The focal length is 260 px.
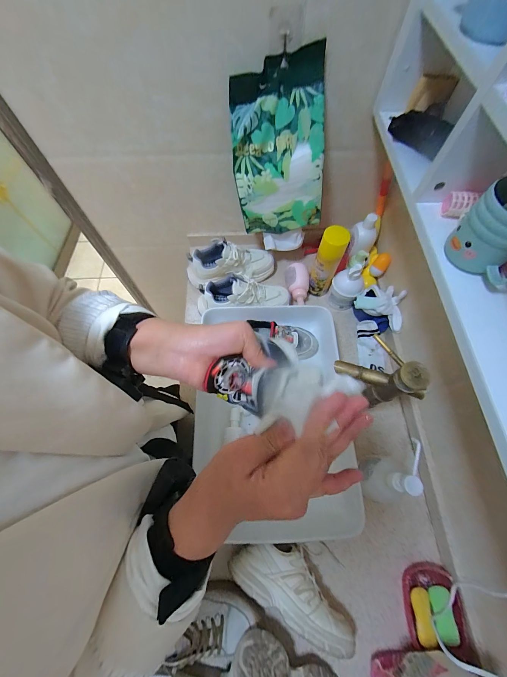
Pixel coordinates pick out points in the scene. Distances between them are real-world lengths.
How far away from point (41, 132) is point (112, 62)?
24.0cm

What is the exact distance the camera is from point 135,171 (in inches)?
26.04

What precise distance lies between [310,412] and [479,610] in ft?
2.144

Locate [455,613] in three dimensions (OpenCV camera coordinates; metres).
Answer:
(0.378, 0.513, 0.487)

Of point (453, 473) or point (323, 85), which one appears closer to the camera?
point (323, 85)

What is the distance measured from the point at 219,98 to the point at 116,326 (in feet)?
1.812

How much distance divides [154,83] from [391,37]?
0.437 m

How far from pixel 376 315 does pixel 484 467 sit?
1.249 ft

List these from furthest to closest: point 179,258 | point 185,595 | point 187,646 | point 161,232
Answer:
point 179,258
point 161,232
point 187,646
point 185,595

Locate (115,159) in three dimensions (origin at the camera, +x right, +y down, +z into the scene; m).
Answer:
(-0.337, -0.434, 0.634)

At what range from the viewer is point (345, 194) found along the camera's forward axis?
0.696 metres

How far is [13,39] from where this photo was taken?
1.492ft

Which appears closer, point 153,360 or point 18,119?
point 153,360

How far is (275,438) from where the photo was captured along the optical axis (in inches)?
7.35

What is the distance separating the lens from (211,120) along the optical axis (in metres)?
0.573

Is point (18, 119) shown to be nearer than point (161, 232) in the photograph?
Yes

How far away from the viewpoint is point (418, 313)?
649 mm

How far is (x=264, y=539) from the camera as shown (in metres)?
0.466

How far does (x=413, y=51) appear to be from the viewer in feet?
1.402

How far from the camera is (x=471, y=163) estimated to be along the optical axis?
0.352 m

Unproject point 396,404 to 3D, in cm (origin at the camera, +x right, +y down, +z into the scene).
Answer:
(36.5, 16.8, 66.7)

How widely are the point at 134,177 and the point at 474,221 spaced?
2.409 ft

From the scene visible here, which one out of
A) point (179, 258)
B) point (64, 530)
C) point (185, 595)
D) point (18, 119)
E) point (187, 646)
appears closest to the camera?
point (64, 530)
